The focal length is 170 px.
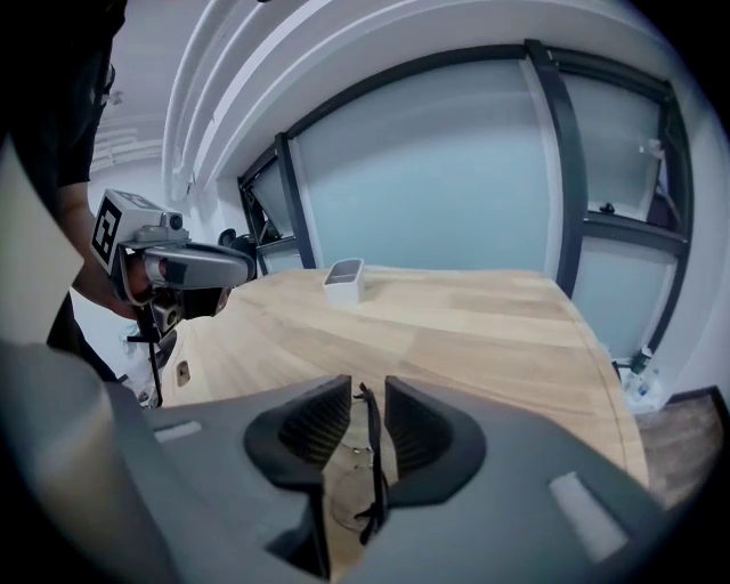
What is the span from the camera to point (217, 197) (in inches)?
54.77

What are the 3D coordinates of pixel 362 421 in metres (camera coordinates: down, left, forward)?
(0.144, 0.004, 0.163)

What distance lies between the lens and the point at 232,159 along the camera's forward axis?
3.558 ft

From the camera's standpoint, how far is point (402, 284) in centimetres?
50.5

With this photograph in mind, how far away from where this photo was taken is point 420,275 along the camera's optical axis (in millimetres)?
550

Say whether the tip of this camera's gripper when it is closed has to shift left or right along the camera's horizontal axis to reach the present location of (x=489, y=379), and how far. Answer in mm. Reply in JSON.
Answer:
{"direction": "right", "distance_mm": 161}

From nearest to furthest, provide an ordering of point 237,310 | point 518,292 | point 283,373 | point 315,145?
1. point 283,373
2. point 518,292
3. point 237,310
4. point 315,145

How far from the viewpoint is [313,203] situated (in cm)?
124.1

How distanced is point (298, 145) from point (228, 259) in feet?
5.031

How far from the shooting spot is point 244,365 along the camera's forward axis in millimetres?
268

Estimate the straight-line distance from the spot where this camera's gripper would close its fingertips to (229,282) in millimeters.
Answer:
125

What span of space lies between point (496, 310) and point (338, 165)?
121.4 centimetres

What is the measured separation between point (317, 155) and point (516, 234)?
1.351 metres

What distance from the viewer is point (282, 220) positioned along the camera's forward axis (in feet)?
5.792

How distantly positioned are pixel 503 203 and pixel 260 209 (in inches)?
90.80

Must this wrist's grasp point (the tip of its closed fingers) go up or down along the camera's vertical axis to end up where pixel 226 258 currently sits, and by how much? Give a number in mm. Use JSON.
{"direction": "up", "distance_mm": 80}

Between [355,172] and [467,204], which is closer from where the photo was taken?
[467,204]

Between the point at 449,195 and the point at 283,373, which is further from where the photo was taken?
the point at 449,195

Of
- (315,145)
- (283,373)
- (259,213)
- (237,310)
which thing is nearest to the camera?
(283,373)

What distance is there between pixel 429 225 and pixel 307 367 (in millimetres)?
918

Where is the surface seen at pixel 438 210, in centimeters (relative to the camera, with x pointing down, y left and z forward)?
(-42.9, -38.7, 83.0)

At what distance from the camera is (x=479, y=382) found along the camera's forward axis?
0.173 metres

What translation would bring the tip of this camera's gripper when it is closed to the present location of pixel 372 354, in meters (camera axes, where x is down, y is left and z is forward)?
(0.047, -0.017, 0.155)

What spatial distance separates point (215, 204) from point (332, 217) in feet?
5.272

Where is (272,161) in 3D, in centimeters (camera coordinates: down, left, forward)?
(-114.5, 83.0, 119.6)

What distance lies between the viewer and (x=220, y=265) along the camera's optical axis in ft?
0.371

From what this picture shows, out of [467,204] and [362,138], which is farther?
[362,138]
